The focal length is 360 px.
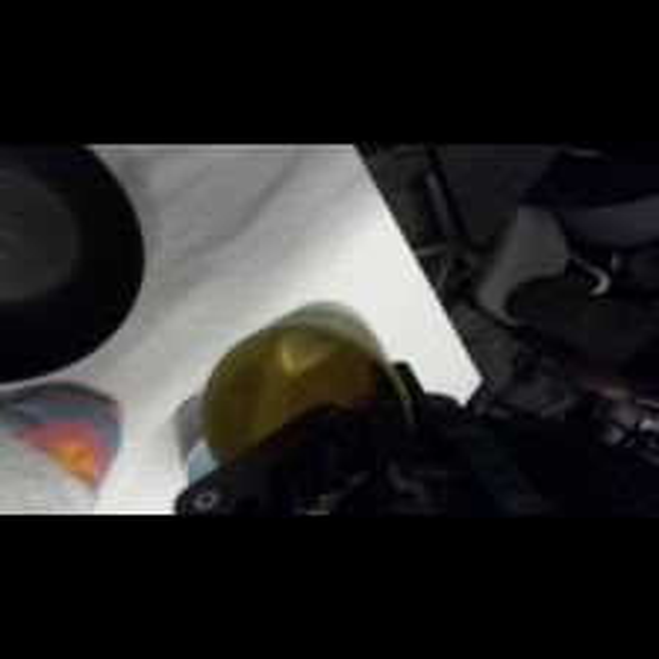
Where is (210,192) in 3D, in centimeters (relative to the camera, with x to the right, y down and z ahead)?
(-10.9, -12.8, 32.1)

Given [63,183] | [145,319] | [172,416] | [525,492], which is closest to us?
[525,492]

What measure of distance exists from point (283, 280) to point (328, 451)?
0.303 meters

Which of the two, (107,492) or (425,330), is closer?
(107,492)

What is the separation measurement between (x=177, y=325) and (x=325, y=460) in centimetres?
28.1

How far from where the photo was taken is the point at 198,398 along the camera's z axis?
1.217 ft

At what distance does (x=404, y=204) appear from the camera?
1402mm

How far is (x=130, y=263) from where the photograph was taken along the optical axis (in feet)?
0.869

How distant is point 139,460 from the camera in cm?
36.3

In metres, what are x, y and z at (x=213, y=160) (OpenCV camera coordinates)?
(-0.104, -0.154, 0.315)

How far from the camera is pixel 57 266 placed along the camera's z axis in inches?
10.83

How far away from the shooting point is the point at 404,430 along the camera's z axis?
0.314 feet

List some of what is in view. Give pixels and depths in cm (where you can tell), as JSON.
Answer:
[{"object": "yellow cup", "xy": [295, 398]}, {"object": "black bowl", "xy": [60, 266], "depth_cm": 27.6}]

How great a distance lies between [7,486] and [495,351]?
187.0 centimetres

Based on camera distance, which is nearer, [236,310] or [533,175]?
[236,310]

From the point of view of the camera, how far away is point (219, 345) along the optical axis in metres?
0.372

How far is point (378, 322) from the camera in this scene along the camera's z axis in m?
0.490

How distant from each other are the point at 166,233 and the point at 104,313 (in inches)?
3.54
